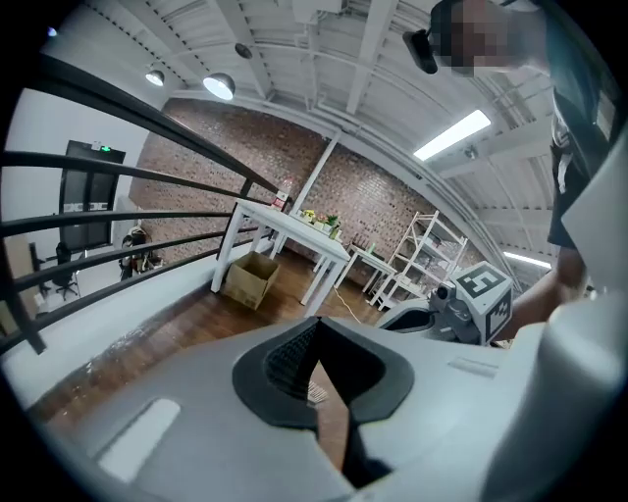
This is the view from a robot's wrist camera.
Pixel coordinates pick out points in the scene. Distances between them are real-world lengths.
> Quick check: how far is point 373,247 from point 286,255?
Approximately 1.60 m
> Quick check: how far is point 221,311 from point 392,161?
Approximately 3.31 m
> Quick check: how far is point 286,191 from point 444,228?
Approximately 2.60 m
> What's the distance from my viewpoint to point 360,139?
Approximately 2.29 m
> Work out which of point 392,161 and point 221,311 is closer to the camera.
Point 221,311
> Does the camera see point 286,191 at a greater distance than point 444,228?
Nope
